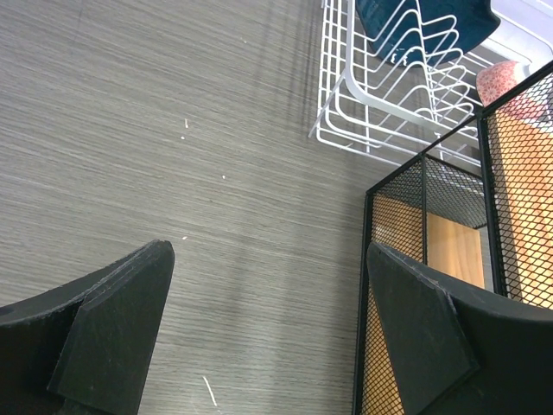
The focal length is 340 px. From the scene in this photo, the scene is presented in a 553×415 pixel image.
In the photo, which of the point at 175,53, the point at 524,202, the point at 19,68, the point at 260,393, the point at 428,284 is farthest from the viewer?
the point at 175,53

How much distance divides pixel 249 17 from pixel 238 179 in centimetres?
22.9

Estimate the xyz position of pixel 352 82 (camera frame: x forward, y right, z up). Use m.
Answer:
(0.278, 0.062, 0.104)

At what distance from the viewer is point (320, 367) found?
29.5 cm

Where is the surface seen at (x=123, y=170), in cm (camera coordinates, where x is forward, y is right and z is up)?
(29.8, -13.5, 3.4)

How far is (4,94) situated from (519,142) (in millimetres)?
404

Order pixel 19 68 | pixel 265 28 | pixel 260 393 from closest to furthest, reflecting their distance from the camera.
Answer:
pixel 260 393
pixel 19 68
pixel 265 28

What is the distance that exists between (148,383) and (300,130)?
0.928 feet

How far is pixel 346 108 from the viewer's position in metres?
0.419

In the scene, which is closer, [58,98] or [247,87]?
[58,98]

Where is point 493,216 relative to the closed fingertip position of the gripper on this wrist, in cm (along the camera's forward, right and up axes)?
(5.9, 13.7, 1.4)

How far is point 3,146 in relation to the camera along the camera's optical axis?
0.271m

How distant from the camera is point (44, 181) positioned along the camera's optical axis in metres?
0.271

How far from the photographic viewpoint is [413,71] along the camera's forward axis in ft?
1.603

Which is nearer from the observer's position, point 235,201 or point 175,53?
point 235,201

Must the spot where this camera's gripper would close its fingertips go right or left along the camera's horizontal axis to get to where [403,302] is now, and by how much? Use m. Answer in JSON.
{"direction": "right", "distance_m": 0.046}

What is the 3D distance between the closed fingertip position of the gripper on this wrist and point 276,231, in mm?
179

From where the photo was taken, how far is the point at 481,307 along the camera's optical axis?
78 mm

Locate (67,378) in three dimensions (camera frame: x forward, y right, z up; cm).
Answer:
(6.9, -4.3, -3.5)

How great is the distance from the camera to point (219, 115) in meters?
0.353

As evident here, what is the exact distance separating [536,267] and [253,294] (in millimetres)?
204

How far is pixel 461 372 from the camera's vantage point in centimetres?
8.1

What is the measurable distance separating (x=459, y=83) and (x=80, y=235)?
0.535 metres

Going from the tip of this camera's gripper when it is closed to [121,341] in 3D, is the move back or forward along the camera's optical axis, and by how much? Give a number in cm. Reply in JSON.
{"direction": "back", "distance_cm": 5.5}

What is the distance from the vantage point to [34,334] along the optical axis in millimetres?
58

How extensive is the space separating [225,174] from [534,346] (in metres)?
0.293

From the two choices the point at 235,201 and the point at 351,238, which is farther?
the point at 351,238
